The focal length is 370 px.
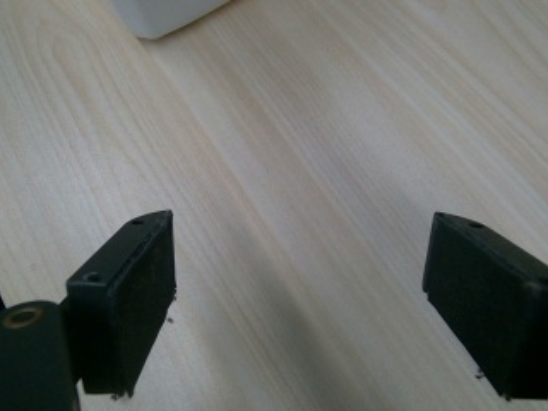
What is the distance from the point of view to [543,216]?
158 mm

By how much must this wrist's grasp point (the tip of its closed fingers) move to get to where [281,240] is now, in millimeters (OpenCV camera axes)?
(-2, 8, 43)

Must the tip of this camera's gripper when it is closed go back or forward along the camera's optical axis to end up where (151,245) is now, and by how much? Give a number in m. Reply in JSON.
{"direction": "back", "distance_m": 0.031}

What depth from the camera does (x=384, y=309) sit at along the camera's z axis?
14.9 centimetres

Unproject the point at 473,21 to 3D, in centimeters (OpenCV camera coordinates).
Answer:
(9.7, -9.0, 18.3)

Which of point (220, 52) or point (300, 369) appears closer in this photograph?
point (300, 369)

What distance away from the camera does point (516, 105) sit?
6.76 inches

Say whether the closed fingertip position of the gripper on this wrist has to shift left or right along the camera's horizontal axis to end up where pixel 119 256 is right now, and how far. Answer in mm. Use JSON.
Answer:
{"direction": "left", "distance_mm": 37}

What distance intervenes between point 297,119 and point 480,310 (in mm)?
113

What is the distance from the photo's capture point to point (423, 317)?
0.486 ft

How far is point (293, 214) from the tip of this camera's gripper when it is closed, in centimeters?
4.6

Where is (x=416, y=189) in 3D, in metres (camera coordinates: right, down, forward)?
(0.061, -0.007, 0.162)

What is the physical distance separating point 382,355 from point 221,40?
0.158 meters

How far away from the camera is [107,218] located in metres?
0.158

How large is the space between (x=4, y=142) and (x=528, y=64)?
0.246 meters

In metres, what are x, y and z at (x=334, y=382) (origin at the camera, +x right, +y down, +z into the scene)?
(0.023, 0.068, 0.142)

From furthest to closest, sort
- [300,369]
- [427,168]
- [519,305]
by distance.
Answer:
1. [427,168]
2. [300,369]
3. [519,305]

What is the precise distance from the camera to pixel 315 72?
176 millimetres

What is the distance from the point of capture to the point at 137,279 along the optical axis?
0.075 m

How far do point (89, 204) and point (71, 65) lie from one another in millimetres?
71

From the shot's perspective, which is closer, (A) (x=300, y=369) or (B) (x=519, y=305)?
(B) (x=519, y=305)

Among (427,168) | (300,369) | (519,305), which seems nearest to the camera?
(519,305)

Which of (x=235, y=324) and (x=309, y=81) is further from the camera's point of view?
(x=309, y=81)

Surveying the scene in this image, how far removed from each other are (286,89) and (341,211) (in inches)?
2.45

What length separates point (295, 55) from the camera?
7.01 inches

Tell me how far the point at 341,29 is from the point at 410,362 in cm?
15.2

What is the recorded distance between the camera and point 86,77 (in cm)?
17.4
